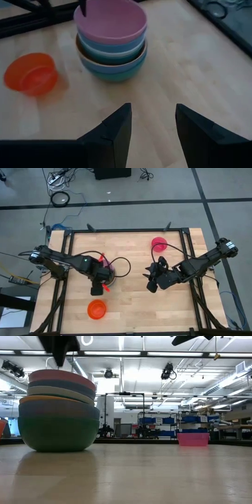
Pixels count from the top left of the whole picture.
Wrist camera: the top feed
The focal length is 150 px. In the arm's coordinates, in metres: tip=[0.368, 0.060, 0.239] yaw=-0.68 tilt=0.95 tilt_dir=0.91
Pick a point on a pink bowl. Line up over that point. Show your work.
Pink bowl: at (111, 19)
Going straight down, the gripper lands at: (145, 159)
Error right in the image ≈ -0.076 m
Error up in the image ≈ 0.279 m
Image right, in the arm's axes = (cos(yaw), sin(yaw)) = (cos(-0.68), sin(-0.68)) = (0.778, -0.629)
Image up, in the arm's axes = (-sin(yaw), cos(yaw)) = (0.629, 0.778)
Move = error right × image right + error up × image up = -0.076 × (0.778, -0.629) + 0.279 × (0.629, 0.778) = (0.116, 0.265) m
Goal = tip + move = (0.368, 0.060) + (0.116, 0.265) = (0.484, 0.325) m
Length of the move = √(0.116² + 0.265²) = 0.289 m
Lined up before the move (within 0.02 m)? 0.289 ≥ 0.02, so no
